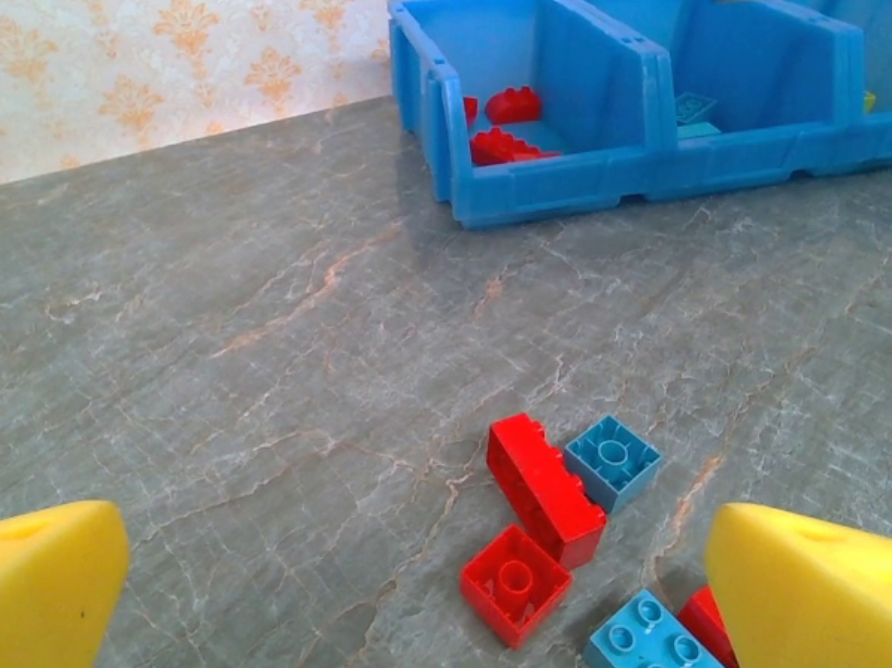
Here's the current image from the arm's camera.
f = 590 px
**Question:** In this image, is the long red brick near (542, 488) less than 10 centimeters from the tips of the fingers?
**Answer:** No

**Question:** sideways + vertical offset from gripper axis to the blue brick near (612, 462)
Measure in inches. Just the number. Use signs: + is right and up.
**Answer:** (3.5, -4.1)

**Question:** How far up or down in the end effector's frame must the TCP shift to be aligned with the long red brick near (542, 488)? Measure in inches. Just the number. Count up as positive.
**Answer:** -4.1

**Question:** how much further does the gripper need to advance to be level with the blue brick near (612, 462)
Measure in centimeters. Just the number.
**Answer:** 14.1

